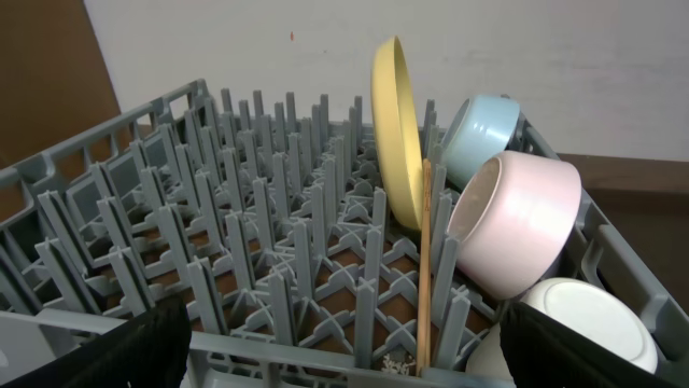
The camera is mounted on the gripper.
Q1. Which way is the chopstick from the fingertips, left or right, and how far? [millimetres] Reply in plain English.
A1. It comes to 62 millimeters to the right.

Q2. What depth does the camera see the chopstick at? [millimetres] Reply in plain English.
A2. Approximately 278 millimeters.

